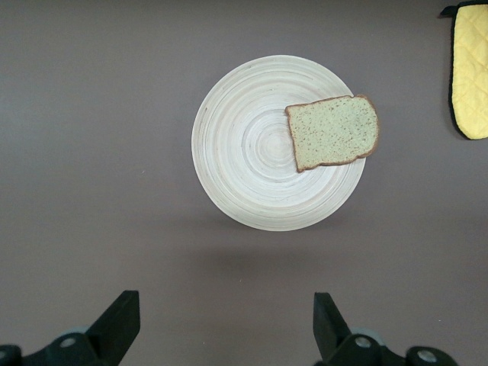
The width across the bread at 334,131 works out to 14.3 cm.
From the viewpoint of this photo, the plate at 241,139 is 53.3 cm away.
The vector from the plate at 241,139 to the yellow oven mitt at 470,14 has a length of 43.2 cm.
